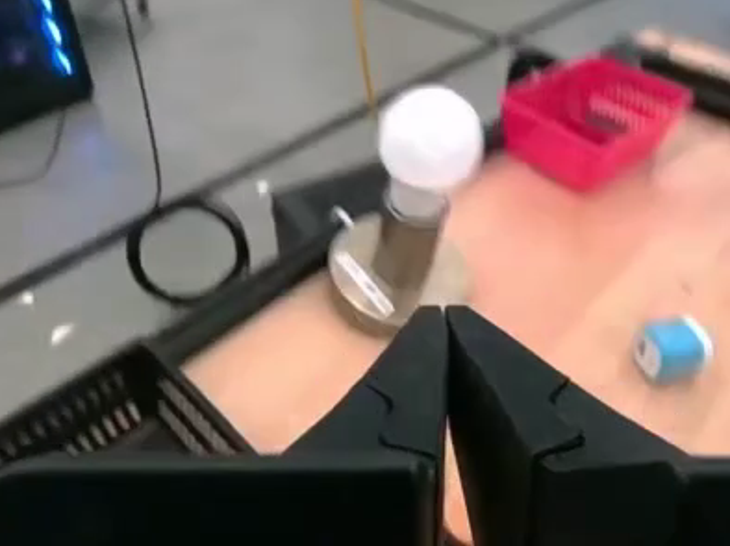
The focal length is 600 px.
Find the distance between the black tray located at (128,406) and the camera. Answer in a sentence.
That's 12.8 in.

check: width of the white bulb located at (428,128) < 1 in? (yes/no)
No

